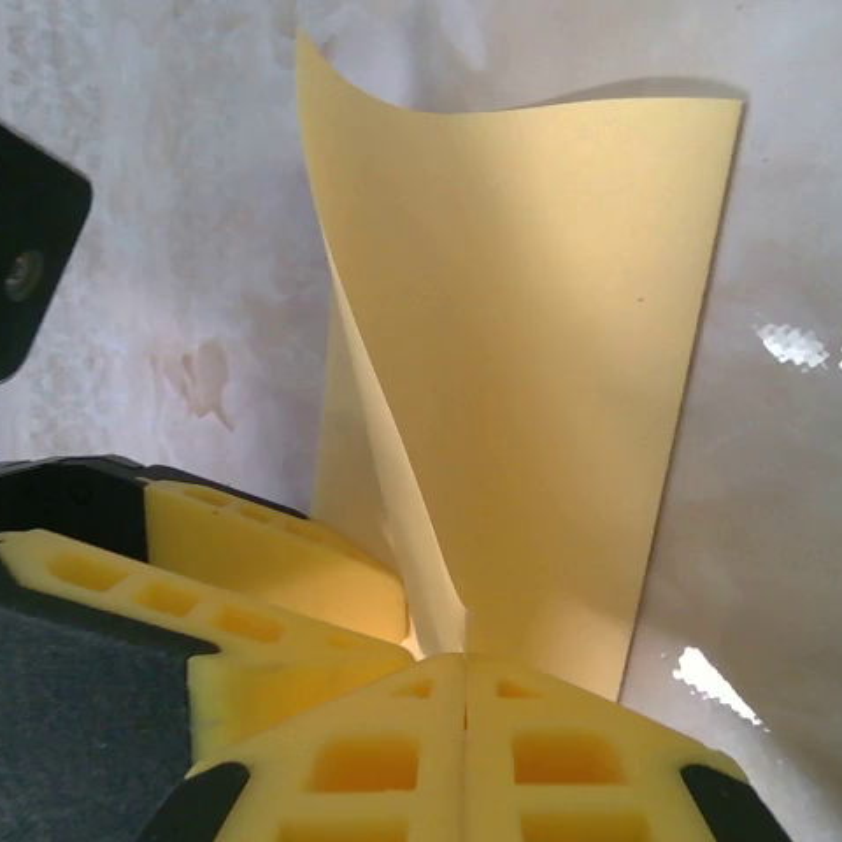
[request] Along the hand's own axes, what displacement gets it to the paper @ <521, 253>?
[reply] 0.3 inches right, 1.9 inches up, 1.7 inches forward
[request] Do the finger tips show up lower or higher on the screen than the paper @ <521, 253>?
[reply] Lower
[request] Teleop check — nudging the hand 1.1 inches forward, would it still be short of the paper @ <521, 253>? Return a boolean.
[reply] True
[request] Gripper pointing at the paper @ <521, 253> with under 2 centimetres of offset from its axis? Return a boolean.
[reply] False
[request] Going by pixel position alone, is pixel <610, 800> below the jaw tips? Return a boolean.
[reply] True
